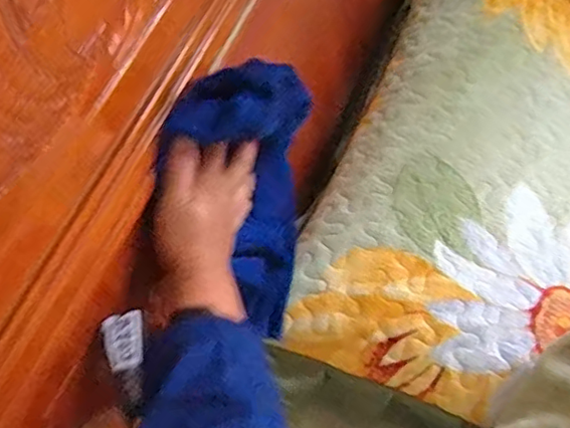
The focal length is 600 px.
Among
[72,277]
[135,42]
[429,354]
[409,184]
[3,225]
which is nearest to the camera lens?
[3,225]

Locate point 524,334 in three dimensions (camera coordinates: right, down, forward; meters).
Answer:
(0.227, 0.115, 0.562)

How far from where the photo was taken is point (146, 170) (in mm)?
426

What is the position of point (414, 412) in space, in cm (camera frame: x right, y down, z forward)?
(13.0, 19.9, 58.3)

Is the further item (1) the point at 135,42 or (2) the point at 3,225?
(1) the point at 135,42

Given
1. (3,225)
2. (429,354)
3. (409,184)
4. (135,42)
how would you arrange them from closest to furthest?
(3,225), (135,42), (429,354), (409,184)

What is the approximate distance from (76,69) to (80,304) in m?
0.148

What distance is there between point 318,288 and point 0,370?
31.5 cm

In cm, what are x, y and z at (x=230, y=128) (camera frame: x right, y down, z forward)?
(-3.9, -6.1, 43.4)

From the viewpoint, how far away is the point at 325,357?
1.905 feet

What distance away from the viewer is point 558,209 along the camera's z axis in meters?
0.627

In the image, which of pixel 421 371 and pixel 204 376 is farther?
pixel 421 371

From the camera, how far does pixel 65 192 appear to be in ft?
1.217

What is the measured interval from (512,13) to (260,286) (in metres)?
0.457

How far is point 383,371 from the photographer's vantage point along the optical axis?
22.43 inches

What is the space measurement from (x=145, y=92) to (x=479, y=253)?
13.90 inches

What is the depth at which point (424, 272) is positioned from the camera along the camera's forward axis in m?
0.570

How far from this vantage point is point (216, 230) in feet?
1.442

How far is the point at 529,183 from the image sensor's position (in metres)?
0.631

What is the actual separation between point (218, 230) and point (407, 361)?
24.4 cm

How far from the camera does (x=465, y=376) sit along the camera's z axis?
0.564m

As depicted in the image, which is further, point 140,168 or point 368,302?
point 368,302

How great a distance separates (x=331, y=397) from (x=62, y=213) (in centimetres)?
34.4
